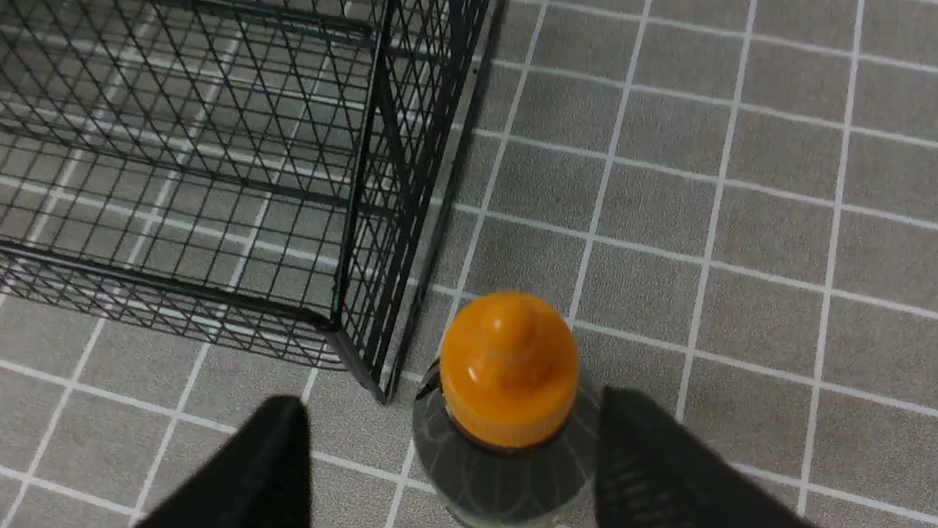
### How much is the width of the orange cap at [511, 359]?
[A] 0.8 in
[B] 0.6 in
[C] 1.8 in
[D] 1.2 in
[D]

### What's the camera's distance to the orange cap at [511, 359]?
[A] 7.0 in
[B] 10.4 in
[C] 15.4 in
[A]

